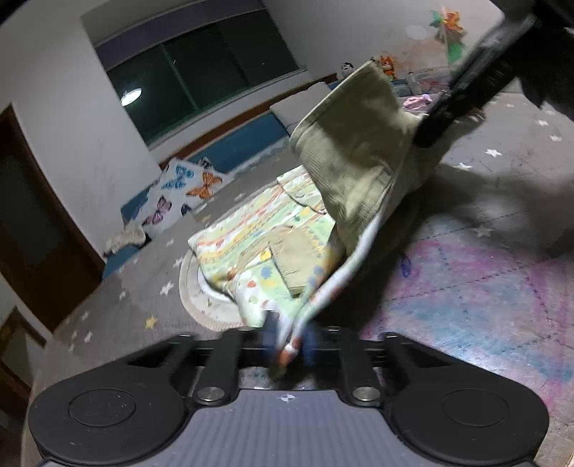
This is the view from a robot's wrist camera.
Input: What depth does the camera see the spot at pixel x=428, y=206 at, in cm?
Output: Maybe 21.9cm.
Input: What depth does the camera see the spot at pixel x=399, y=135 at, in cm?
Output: Maybe 15.4cm.
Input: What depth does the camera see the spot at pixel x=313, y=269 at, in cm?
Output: Maybe 20.2cm.
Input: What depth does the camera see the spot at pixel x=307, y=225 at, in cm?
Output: Maybe 25.5cm.
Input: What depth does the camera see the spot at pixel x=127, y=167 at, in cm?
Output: Maybe 161.4cm.
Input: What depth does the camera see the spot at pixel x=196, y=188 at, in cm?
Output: Maybe 150.0cm.
